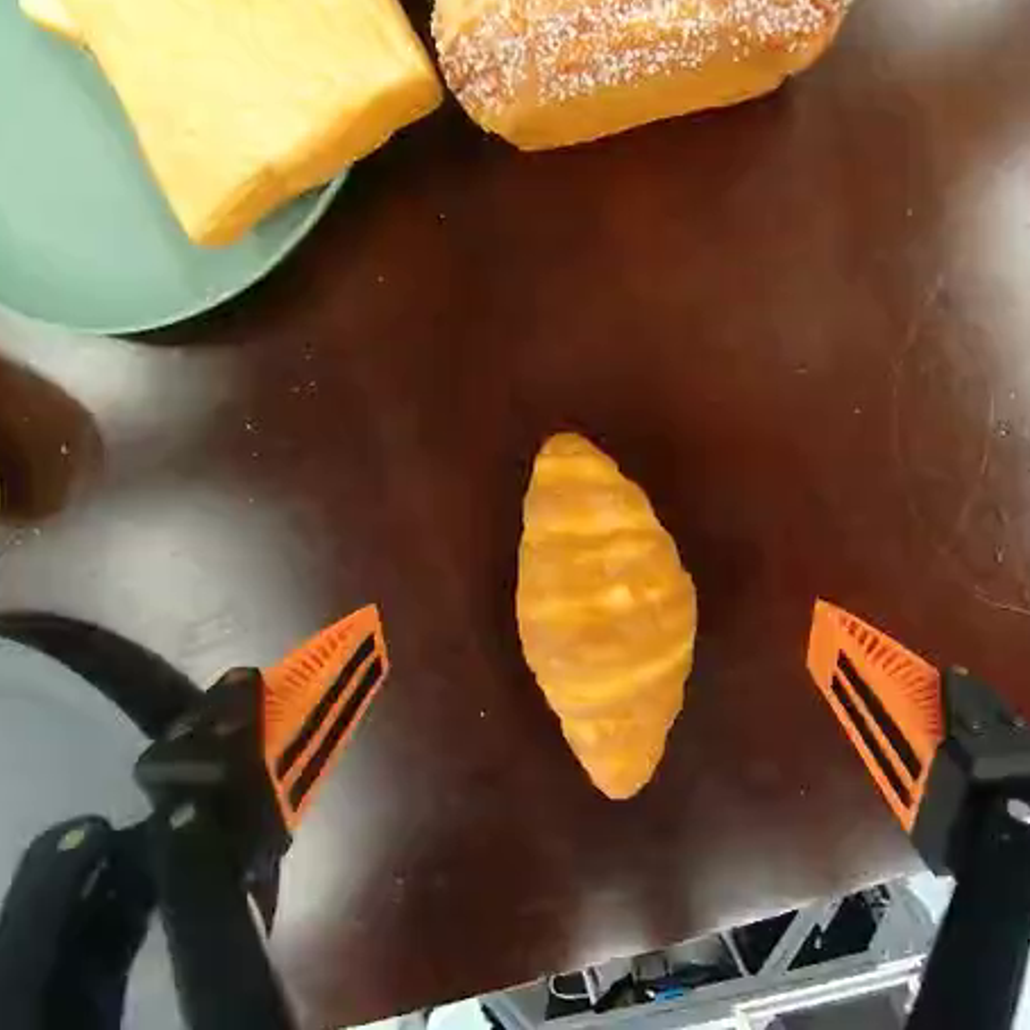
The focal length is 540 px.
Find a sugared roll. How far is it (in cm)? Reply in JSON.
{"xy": [570, 41], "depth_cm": 16.2}
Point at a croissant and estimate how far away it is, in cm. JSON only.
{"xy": [606, 593], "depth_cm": 18.7}
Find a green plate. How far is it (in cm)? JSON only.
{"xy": [17, 178], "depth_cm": 22.5}
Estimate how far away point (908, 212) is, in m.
0.204
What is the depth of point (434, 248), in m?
0.222
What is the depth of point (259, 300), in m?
0.231
